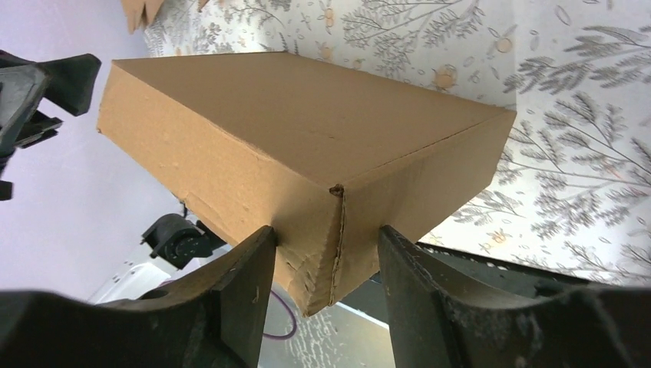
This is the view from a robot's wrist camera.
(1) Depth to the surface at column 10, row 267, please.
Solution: 644 mm
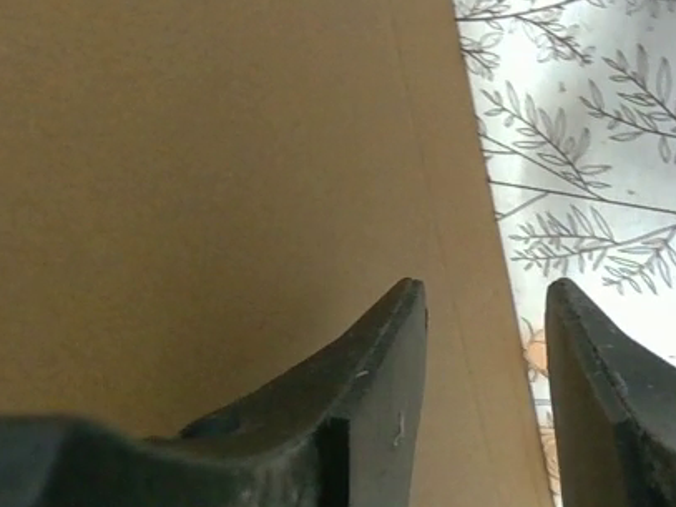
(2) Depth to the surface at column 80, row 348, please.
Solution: 108 mm
